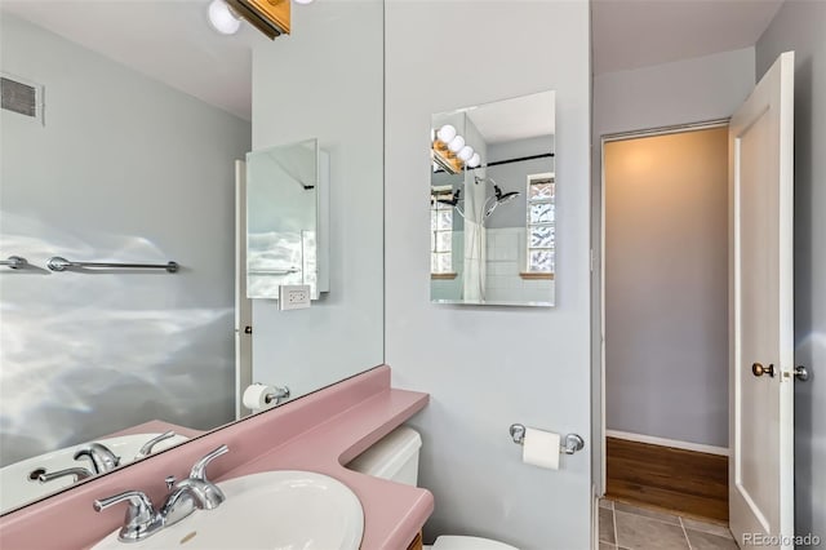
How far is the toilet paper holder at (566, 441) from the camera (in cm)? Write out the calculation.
Edges: (508, 431), (584, 445)
True size ≈ 25.9 cm
Size in the image = √((584 − 508)² + (445 − 431)²) = 77 px
Focal length ≈ 400 px
Depth = focal length × true size ÷ size in the image = 400 × 25.9 ÷ 77 = 134.5 cm
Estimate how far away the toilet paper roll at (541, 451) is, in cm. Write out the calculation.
Edges: (541, 429), (541, 467)
True size ≈ 12.5 cm
Size in the image = 467 − 429 = 38 px
Depth = focal length × true size ÷ size in the image = 400 × 12.5 ÷ 38 = 131.6 cm
